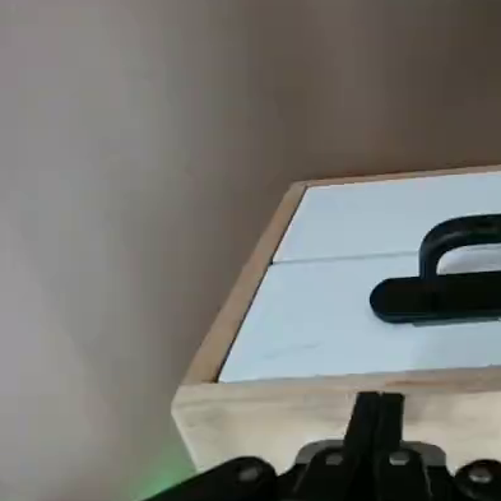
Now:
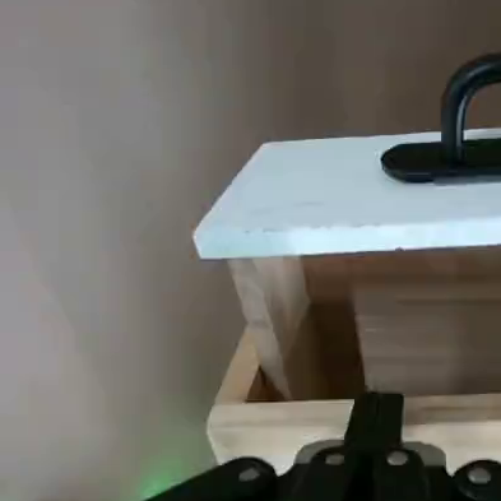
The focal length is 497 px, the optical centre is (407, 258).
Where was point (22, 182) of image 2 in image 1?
[14, 184]
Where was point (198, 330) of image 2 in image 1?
[191, 329]
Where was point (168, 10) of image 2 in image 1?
[151, 11]
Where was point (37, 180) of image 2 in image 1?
[29, 182]
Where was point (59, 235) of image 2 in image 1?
[52, 236]
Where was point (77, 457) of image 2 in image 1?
[75, 460]
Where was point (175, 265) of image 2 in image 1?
[166, 264]
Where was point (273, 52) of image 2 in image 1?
[255, 49]
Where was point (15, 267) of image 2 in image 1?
[10, 269]
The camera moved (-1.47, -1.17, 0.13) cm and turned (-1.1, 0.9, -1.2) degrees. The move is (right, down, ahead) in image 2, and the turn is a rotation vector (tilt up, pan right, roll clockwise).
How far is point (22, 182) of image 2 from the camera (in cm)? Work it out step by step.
In image 1: (14, 184)
Lens distortion: too large to triangulate
Estimated depth ≈ 33.5 cm
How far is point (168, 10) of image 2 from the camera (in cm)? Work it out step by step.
In image 1: (151, 11)
Lens distortion: small
Corrected for the turn = (151, 11) rotated by (1.1, -0.9, 1.2) degrees = (144, -9)
Disparity in x = 144 − 168 = -24 px
Pixels from centre = 144 − 407 = -263 px
Depth = (focal length × move right − pixels from centre × move ahead) / disparity = (497 × (-1.47) − (-263) × 0.13) / (-24) = (-730.59 − (-34.19)) / (-24) = -696.4 / (-24) = 29.0 cm
